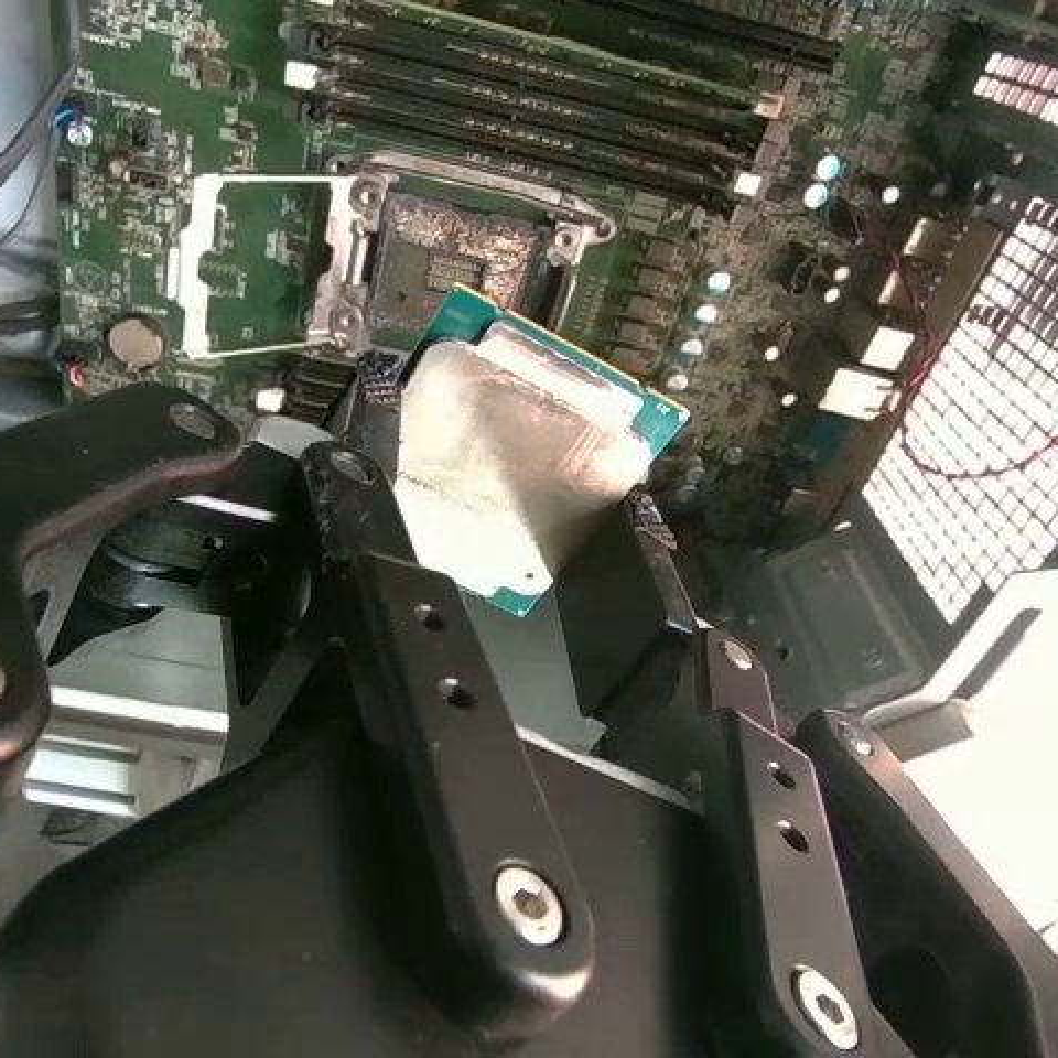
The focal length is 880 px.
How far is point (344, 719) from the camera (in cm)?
8.1
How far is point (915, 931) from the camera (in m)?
0.091
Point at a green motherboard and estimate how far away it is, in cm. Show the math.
Position in the image: (655, 177)
Opposite edges: (65, 261), (860, 261)
Apparent size = 860 − 65 = 795 px
Physical size ≈ 28.6 cm
Distance from the camera = focal length × physical size ÷ apparent size = 880 × 28.6 ÷ 795 = 31.7 cm
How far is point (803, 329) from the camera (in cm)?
32.7
